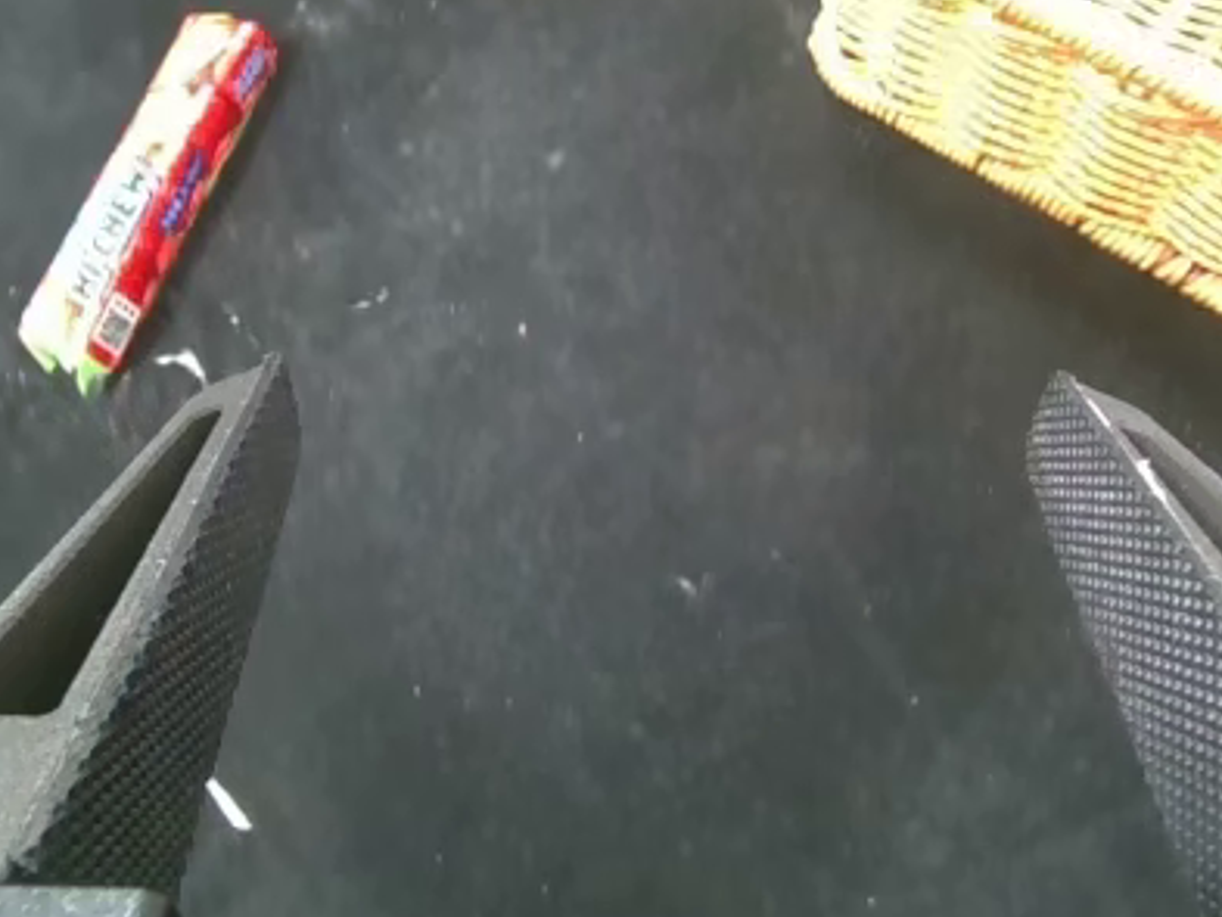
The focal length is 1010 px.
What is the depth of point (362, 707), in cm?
27.0
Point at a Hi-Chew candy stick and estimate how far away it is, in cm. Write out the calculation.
Location: (153, 181)
Edges: (55, 369), (244, 23)
Span in the image = sqrt((244 - 55)**2 + (369 - 23)**2) = 394 px
Actual span ~ 13.1 cm
Distance = focal length * actual span / span in the image = 1010 * 13.1 / 394 = 33.6 cm
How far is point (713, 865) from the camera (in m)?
0.239
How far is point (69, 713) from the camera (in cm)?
7.7
